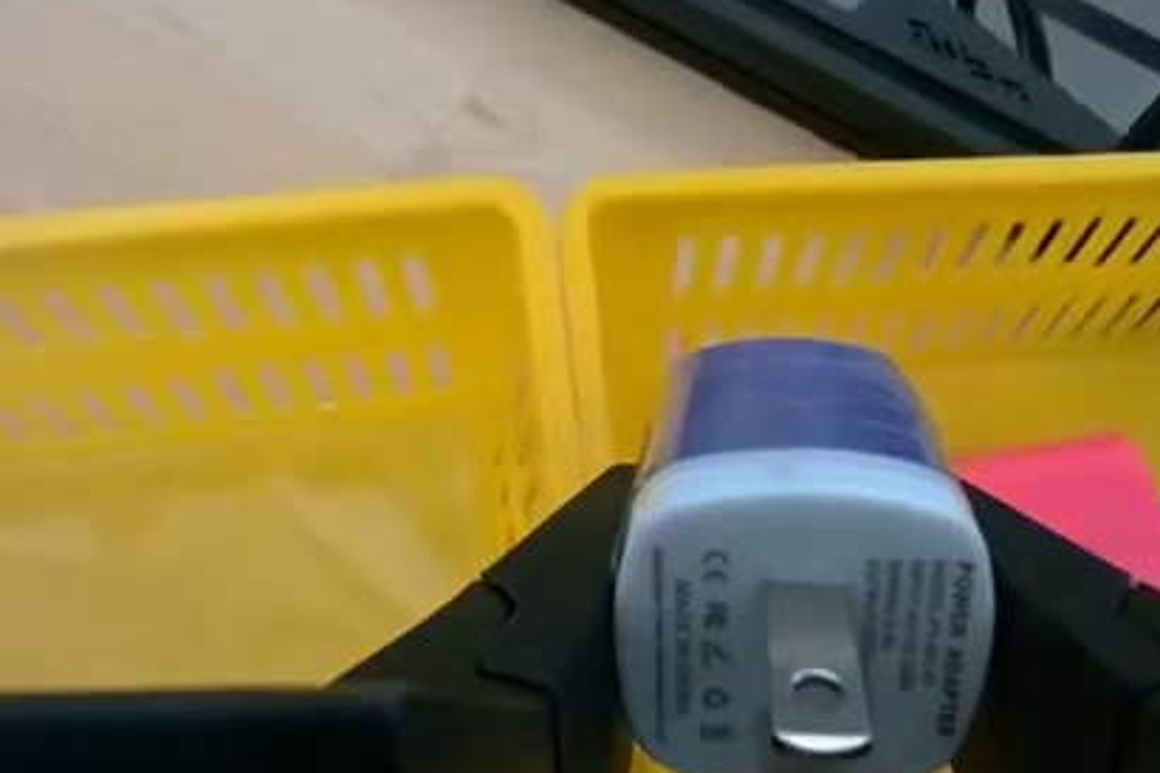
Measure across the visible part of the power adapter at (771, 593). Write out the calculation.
True size: about 3.1 cm
Edge pixels: (616, 593), (992, 593)
Size in pixels = 992 - 616 = 376 px
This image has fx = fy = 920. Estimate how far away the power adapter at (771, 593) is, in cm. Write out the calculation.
Distance from the camera = focal length * true size / size in pixels = 920 * 3.1 / 376 = 7.6 cm
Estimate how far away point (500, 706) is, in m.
0.05
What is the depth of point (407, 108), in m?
0.20
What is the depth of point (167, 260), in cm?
12.2
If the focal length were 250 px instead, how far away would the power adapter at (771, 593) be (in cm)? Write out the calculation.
Distance from the camera = focal length * true size / size in pixels = 250 * 3.1 / 376 = 2.1 cm
